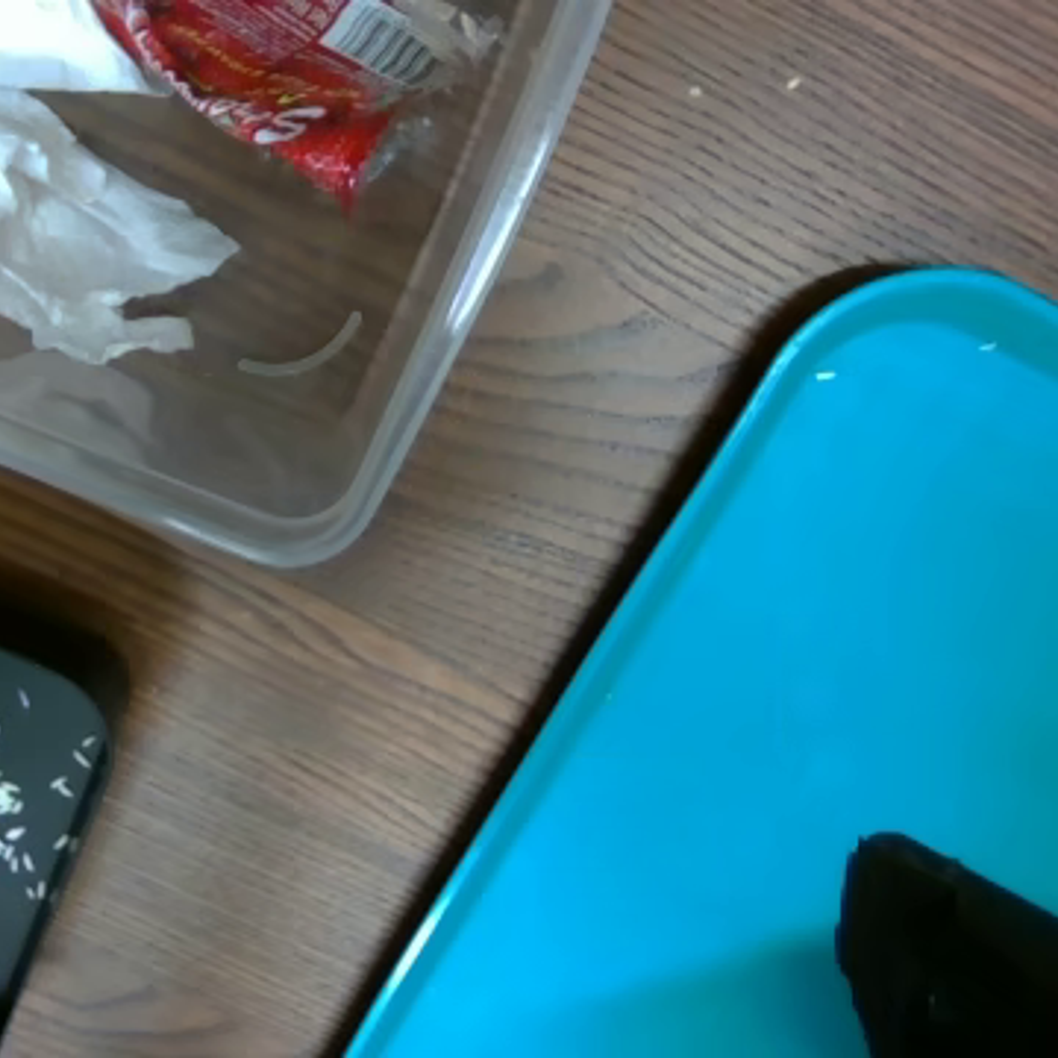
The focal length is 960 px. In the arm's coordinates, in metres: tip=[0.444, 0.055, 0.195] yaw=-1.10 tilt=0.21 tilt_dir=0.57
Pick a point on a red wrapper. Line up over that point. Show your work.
Red wrapper: at (301, 72)
Where the gripper would land: (404, 479)
Offset right in the picture ≈ -0.025 m
Offset up in the picture ≈ 0.105 m
Picture right, in the arm's axes = (cos(yaw), sin(yaw)) = (cos(-1.10), sin(-1.10)) = (0.454, -0.891)
Picture up, in the arm's axes = (-sin(yaw), cos(yaw)) = (0.891, 0.454)
Move = offset right * picture right + offset up * picture up = -0.025 * (0.454, -0.891) + 0.105 * (0.891, 0.454) = (0.082, 0.070) m
New position = tip + move = (0.444, 0.055) + (0.082, 0.070) = (0.526, 0.125) m
Distance to move = sqrt(0.082^2 + 0.070^2) = 0.108 m
Lined up before moving (within 0.02 m)? 0.108 >= 0.02, so no
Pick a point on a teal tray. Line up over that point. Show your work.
Teal tray: at (965, 636)
Where the gripper would land: (404, 479)
Offset right in the picture ≈ 0.172 m
Offset up in the picture ≈ -0.045 m
Picture right, in the arm's axes = (cos(yaw), sin(yaw)) = (cos(-1.10), sin(-1.10)) = (0.454, -0.891)
Picture up, in the arm's axes = (-sin(yaw), cos(yaw)) = (0.891, 0.454)
Move = offset right * picture right + offset up * picture up = 0.172 * (0.454, -0.891) + (-0.045) * (0.891, 0.454) = (0.038, -0.174) m
New position = tip + move = (0.444, 0.055) + (0.038, -0.174) = (0.482, -0.119) m
Distance to move = sqrt(0.038^2 + (-0.174)^2) = 0.178 m
Lined up before moving (within 0.02 m)? 0.178 >= 0.02, so no
